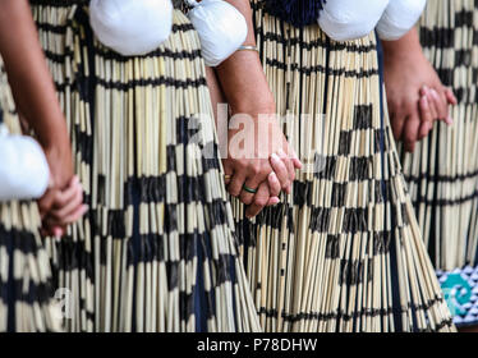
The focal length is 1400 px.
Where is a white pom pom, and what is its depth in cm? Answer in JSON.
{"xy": [132, 15], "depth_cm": 152.4}
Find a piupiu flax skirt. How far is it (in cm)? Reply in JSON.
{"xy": [336, 200], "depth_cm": 181.7}
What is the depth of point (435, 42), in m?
2.103
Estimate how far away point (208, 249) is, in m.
1.600
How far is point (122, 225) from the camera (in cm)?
155.7
